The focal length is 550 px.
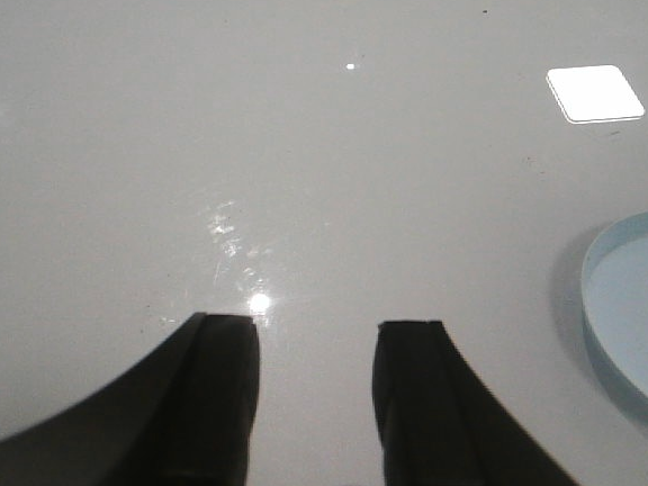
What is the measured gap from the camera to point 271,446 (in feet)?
1.181

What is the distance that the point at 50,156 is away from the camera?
51.4 centimetres

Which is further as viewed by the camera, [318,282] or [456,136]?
[456,136]

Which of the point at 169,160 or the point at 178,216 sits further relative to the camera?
the point at 169,160

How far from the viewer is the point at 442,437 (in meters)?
0.082

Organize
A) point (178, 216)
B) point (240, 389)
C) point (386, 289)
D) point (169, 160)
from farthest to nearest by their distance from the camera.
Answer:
point (169, 160) > point (178, 216) > point (386, 289) > point (240, 389)

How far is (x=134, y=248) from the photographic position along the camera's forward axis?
1.483 feet

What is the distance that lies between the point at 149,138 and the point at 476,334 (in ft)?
1.137

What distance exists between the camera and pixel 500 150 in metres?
0.512

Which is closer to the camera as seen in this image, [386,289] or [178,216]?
[386,289]

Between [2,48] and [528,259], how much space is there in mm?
595

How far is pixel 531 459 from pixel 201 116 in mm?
515

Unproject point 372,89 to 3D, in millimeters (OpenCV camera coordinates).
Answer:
(50, -159, 566)

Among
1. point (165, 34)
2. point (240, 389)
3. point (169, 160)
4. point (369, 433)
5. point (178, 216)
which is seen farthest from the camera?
point (165, 34)

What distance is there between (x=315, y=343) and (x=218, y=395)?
31.3 centimetres

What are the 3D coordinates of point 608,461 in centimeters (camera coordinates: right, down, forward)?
(17.8, 13.7, 35.2)

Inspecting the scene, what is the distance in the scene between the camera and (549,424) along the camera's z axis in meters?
0.366

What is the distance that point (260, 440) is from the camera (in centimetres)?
36.2

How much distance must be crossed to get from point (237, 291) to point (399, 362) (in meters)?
0.336

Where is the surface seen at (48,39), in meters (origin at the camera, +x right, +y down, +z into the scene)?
(-0.312, -0.230, 0.624)

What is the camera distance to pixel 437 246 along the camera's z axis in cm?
44.9

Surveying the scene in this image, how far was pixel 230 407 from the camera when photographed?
8.9cm

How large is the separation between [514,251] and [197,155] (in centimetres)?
29.3
